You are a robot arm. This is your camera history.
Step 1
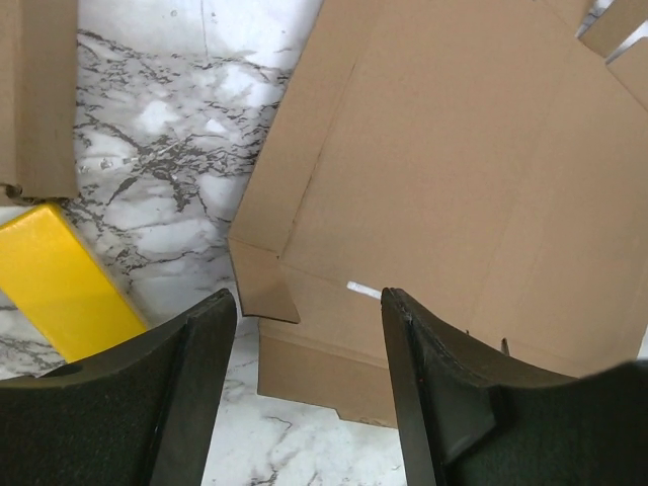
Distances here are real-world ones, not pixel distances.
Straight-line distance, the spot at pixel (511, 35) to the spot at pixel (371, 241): 14.9 centimetres.
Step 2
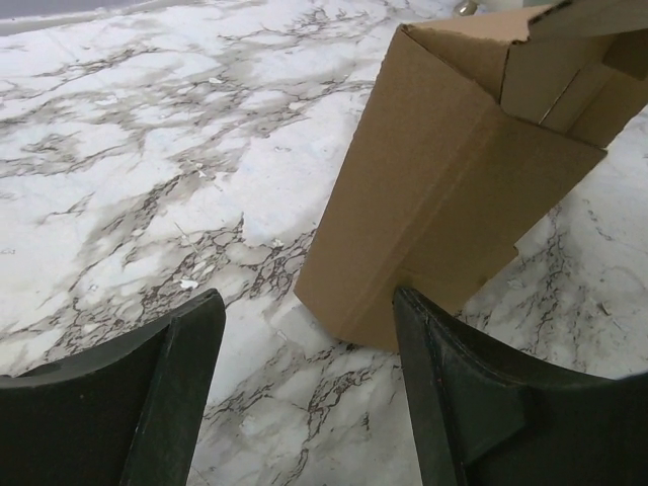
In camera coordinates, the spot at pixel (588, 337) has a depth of 22.7 centimetres.
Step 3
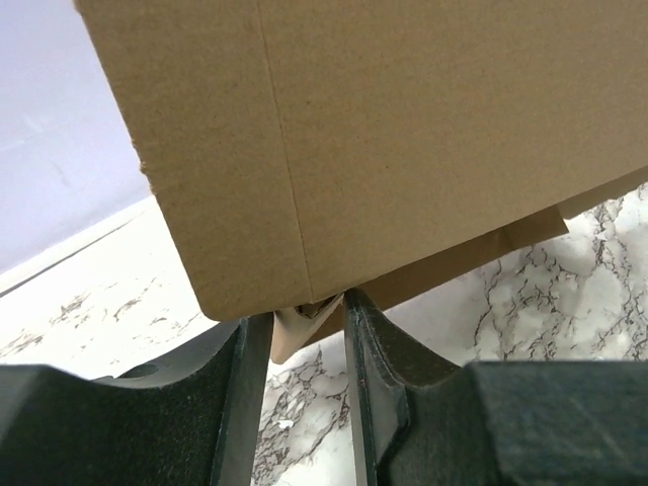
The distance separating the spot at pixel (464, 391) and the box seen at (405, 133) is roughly 8.1 centimetres.
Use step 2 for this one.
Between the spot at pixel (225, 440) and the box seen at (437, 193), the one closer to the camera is the box seen at (437, 193).
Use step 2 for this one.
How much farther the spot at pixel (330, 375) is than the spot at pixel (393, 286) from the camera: 3.7 centimetres.
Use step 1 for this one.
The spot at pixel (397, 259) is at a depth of 21.8 centimetres.
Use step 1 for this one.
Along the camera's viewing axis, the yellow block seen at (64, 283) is 14.2 centimetres out.
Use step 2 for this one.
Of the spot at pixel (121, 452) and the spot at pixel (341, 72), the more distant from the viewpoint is the spot at pixel (341, 72).
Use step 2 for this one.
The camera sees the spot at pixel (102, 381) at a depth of 6.8 centimetres.
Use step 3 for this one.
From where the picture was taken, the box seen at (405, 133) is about 10.2 centimetres away.
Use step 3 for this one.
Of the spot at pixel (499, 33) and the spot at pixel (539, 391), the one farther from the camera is the spot at pixel (499, 33).
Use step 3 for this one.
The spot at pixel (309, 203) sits 10.0 centimetres from the camera.
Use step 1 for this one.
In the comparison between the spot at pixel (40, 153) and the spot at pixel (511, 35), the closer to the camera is the spot at pixel (40, 153).
